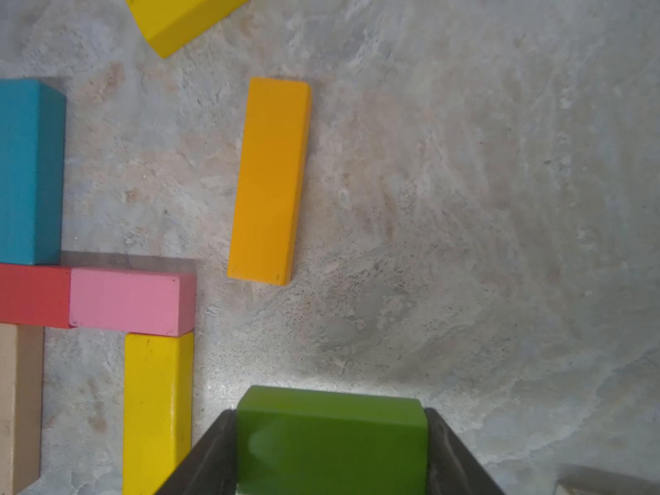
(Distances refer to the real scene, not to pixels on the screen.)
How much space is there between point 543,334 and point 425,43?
0.147 m

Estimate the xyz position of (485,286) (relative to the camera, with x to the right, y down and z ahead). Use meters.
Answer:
(0.078, 0.019, 0.139)

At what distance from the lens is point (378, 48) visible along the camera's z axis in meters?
0.147

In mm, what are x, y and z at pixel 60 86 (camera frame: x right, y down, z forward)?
(-153, -85, 160)

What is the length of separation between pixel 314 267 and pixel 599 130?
151 millimetres

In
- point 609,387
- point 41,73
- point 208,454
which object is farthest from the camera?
point 41,73

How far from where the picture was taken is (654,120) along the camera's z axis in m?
0.136

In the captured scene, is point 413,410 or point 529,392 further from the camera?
point 529,392

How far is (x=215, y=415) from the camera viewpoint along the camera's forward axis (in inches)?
5.86

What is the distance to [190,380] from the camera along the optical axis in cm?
14.7

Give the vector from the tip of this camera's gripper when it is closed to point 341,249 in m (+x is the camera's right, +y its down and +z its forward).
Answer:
(0.007, -0.054, 0.053)

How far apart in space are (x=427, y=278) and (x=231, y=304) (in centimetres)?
10.5

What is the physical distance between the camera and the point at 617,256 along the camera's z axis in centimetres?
13.5

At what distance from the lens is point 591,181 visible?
13.7 centimetres

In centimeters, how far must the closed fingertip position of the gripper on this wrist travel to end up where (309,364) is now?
5.4

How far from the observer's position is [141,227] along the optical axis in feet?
0.507

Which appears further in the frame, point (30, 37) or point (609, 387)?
point (30, 37)

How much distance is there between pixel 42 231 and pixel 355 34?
19.2 cm

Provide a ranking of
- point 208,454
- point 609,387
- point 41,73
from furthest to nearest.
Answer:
point 41,73 → point 609,387 → point 208,454

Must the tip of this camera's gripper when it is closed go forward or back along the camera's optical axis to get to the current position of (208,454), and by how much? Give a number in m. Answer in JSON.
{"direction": "back", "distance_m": 0.022}

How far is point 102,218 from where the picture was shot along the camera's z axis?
0.156m

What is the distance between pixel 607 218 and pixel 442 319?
0.090 m

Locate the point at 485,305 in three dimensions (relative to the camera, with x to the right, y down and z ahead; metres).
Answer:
(0.078, 0.027, 0.139)

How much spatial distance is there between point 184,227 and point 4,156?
9.7 cm

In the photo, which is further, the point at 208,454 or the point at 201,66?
the point at 201,66

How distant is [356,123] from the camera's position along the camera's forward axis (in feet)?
0.481

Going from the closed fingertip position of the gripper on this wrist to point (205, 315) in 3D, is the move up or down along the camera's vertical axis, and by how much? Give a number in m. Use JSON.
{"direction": "up", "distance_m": 0.020}
